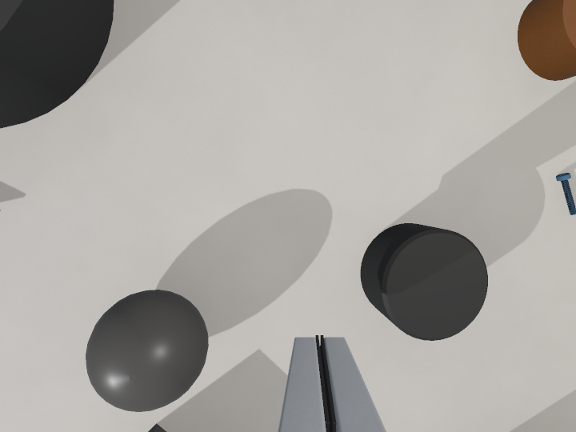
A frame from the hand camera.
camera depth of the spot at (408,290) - 0.14 m
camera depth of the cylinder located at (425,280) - 0.14 m
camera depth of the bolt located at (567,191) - 0.17 m
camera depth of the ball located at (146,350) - 0.11 m
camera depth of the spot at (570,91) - 0.17 m
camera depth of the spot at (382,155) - 0.16 m
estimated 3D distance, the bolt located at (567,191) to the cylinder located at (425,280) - 0.10 m
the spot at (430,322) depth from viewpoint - 0.14 m
